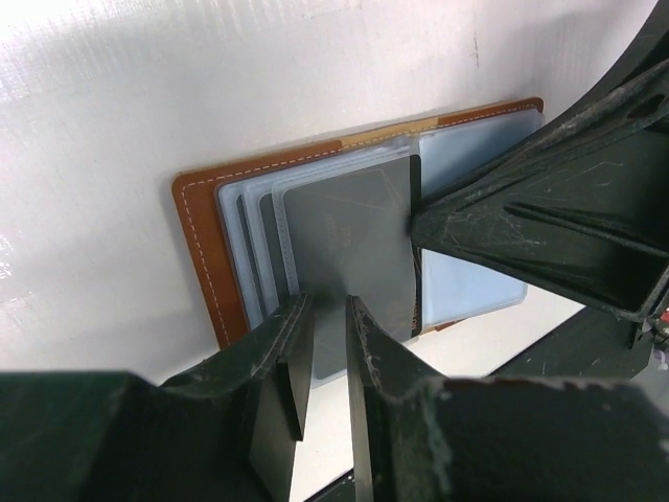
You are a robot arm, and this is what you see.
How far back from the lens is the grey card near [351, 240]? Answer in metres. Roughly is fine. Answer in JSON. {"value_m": 0.15}
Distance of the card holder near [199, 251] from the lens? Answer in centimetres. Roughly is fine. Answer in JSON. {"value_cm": 13}
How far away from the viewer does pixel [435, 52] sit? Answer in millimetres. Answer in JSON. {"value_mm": 150}
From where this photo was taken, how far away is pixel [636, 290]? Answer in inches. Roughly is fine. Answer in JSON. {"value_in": 5}
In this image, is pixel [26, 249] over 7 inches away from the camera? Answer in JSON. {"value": false}
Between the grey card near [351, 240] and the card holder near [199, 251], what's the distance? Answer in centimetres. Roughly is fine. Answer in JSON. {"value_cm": 5}
